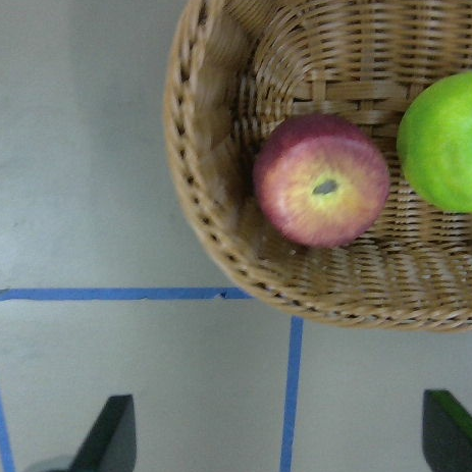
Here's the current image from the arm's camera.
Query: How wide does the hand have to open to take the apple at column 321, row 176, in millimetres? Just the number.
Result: 75
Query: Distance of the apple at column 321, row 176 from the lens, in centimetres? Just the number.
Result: 25
